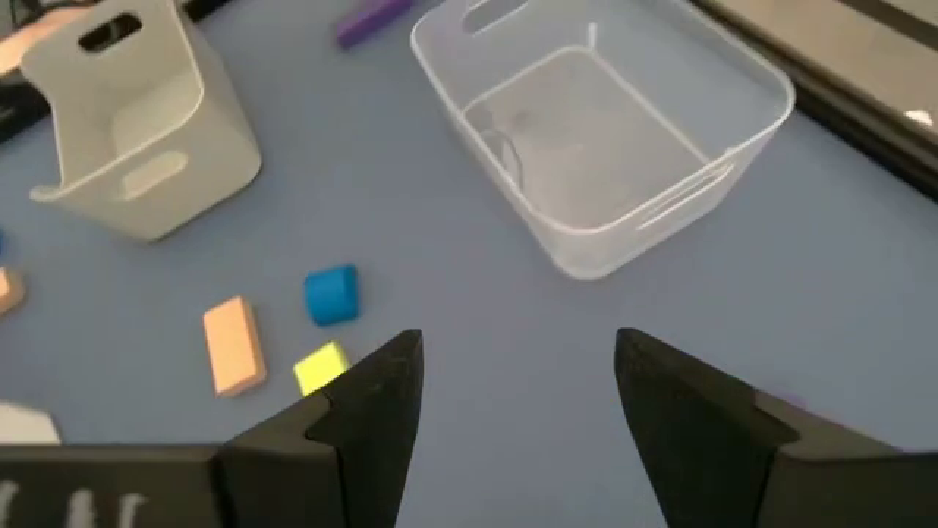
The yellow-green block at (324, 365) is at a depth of 11.7 inches.
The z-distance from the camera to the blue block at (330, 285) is 12.1 inches.
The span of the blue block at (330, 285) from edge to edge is 1.3 inches.
